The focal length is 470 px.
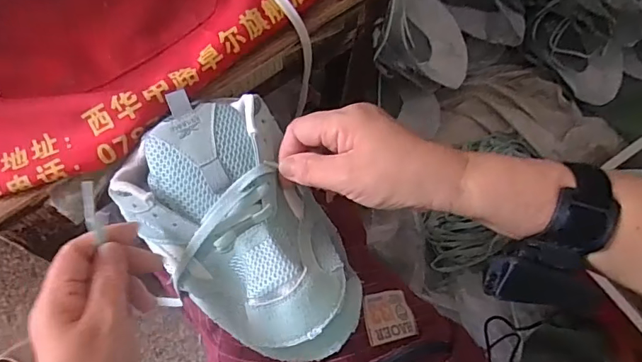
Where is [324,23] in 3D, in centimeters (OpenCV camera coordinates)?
(0.1, -14.5, 44.8)

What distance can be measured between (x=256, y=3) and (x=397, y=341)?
0.306m

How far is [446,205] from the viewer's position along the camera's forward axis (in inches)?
11.99

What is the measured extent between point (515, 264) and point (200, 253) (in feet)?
0.712

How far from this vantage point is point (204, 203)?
0.338 m

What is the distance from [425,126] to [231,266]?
0.611 m

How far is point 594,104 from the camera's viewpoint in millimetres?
900

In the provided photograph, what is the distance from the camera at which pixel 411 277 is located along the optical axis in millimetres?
762

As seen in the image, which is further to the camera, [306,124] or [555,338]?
[555,338]

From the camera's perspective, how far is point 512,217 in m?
0.298

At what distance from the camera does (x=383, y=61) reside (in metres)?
0.742

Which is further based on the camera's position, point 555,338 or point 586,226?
point 555,338

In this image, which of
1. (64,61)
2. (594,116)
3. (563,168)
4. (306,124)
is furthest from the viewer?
(594,116)

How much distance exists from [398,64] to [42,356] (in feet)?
2.078

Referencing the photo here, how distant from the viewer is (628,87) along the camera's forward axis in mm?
848

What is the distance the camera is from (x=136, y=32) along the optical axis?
0.416 meters

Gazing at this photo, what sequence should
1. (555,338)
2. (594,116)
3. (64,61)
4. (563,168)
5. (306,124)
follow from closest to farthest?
1. (563,168)
2. (306,124)
3. (64,61)
4. (555,338)
5. (594,116)

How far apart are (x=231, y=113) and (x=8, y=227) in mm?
209

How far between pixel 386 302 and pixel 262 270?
0.117 m

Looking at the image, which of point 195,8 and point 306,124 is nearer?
point 306,124

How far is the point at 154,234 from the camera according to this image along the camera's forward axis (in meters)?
0.345

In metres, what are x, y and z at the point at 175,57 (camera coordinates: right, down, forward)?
(-0.126, -0.106, 0.400)

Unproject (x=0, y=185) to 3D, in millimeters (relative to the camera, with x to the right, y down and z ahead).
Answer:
(-258, 3, 353)
